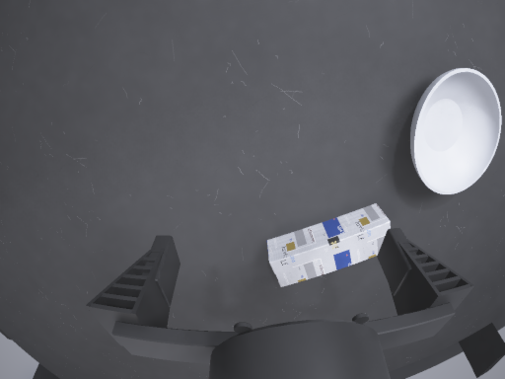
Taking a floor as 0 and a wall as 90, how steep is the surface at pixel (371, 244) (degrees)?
0
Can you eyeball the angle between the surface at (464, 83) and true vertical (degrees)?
50
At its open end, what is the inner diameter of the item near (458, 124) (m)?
0.107
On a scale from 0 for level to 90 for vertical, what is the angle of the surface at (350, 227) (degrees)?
90
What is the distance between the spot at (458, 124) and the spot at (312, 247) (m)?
0.183
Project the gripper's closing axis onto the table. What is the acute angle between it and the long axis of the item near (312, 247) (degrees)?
19
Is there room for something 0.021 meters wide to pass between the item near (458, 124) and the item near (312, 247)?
yep
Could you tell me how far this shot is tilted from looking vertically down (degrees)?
28
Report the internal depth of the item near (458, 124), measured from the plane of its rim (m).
0.028
